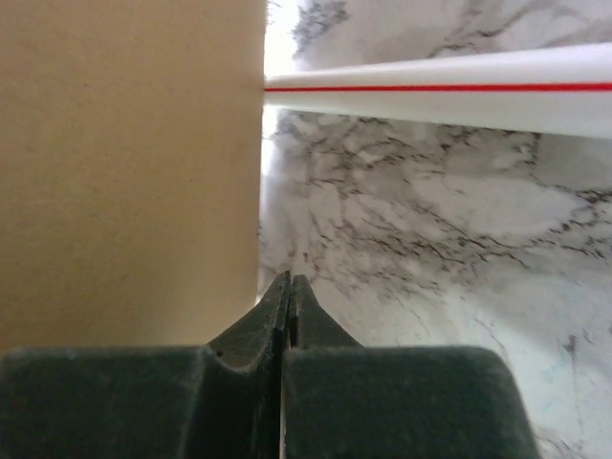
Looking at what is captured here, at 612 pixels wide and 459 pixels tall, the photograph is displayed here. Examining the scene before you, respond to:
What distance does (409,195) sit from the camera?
0.637 ft

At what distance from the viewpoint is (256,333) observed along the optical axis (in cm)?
8.7

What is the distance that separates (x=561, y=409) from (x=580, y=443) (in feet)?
0.038

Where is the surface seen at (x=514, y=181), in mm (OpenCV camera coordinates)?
(80, -20, 145)

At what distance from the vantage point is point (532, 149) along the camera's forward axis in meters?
0.138

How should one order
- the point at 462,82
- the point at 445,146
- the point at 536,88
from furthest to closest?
1. the point at 445,146
2. the point at 462,82
3. the point at 536,88

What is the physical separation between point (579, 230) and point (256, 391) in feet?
0.419

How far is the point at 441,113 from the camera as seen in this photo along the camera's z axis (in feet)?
0.465

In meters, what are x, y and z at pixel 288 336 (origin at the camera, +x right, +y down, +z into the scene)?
(-0.005, 0.025, 0.089)

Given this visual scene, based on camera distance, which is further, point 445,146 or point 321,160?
point 321,160

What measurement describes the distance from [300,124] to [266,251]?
5.43 inches

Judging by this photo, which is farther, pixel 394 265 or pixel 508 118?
pixel 394 265

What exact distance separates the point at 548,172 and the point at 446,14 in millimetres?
83

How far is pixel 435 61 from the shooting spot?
14.4 cm

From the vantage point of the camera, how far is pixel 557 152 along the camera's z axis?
5.13 inches

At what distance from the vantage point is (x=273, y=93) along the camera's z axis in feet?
0.809

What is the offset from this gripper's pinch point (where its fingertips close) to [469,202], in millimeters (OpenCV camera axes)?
(76, -33, 15)

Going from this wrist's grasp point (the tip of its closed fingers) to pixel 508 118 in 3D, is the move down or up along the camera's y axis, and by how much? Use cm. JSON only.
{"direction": "up", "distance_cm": 5.6}

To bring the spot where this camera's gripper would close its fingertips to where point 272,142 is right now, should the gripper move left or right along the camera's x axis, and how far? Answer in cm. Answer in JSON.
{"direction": "left", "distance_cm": 2.7}

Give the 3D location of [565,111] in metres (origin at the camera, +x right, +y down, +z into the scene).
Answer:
(0.071, -0.034, 0.103)

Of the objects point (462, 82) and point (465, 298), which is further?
point (465, 298)

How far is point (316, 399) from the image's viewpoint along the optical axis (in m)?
0.031

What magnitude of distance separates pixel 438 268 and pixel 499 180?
0.053 meters

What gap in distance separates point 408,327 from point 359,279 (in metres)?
0.048

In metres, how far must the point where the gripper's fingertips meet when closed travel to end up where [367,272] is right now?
0.095

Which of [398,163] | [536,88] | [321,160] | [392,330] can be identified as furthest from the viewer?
[321,160]

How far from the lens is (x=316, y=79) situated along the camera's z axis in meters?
0.205
